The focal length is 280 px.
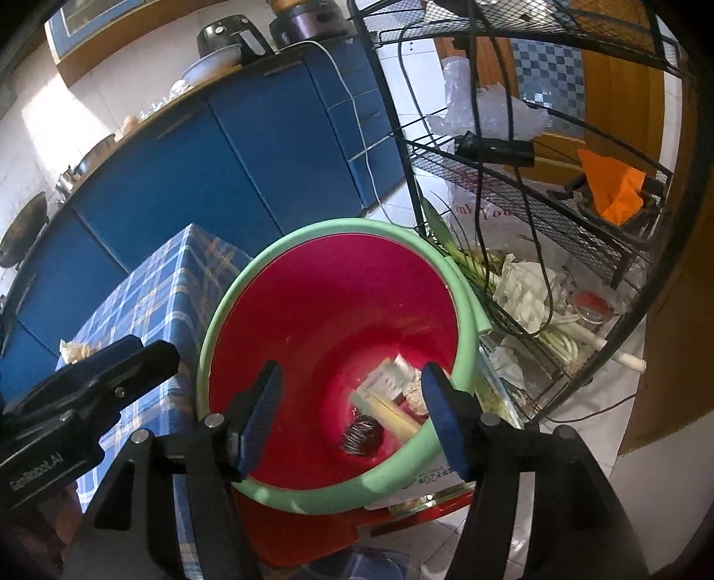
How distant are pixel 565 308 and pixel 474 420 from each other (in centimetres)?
44.3

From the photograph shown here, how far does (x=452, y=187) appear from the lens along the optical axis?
0.430 meters

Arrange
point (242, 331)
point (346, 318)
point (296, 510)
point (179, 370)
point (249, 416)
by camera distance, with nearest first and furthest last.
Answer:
point (249, 416) → point (296, 510) → point (179, 370) → point (242, 331) → point (346, 318)

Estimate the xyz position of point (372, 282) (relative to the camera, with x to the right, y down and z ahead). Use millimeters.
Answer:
(21, -15, 306)

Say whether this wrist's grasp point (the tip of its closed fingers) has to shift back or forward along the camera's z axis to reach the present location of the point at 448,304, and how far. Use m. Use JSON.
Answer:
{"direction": "forward", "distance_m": 0.080}

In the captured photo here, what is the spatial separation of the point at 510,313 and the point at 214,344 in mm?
406

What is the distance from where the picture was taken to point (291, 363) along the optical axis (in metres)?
0.356

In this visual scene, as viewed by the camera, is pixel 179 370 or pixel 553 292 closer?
pixel 179 370

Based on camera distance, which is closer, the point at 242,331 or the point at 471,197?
the point at 242,331

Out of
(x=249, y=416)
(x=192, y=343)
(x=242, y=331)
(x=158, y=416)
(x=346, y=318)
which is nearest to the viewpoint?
(x=249, y=416)

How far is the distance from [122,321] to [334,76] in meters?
1.073

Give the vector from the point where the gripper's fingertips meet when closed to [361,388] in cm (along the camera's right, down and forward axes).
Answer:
(0.9, 10.7, 27.8)

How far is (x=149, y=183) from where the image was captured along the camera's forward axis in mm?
563

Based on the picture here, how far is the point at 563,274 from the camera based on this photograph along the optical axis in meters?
0.371

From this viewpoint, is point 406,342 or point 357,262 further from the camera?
point 406,342

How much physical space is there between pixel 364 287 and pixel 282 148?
761 millimetres

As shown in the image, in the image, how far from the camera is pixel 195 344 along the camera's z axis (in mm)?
247

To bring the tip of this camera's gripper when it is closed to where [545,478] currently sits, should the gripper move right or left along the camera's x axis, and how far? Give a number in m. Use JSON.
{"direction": "right", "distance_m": 0.052}

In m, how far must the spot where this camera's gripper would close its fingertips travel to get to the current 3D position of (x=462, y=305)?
0.087

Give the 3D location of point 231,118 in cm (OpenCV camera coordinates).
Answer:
(-38.0, -55.0, 65.6)

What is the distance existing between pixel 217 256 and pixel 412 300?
380 mm

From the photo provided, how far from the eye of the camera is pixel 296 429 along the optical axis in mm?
323

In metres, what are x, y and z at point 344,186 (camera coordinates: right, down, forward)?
(-0.043, -0.460, 1.089)

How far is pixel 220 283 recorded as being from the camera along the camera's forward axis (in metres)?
0.431

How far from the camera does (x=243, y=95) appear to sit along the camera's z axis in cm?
64.4

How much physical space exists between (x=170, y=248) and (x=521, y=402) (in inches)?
29.98

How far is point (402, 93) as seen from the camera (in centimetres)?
95.3
